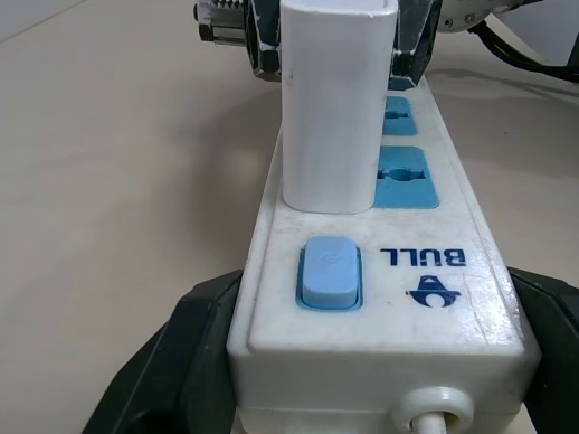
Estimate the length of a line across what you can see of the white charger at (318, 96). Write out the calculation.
True span ≈ 2.1 cm
Opposite edges: (282, 96), (386, 96)
Span in the image = 386 - 282 = 104 px
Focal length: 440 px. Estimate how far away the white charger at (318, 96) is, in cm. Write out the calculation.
Depth = focal length · true span / span in the image = 440 · 2.1 / 104 = 8.9 cm
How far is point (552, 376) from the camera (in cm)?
7.3
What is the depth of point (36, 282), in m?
0.13
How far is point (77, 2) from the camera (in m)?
0.37
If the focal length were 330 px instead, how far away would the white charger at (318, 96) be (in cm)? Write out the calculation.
Depth = focal length · true span / span in the image = 330 · 2.1 / 104 = 6.7 cm
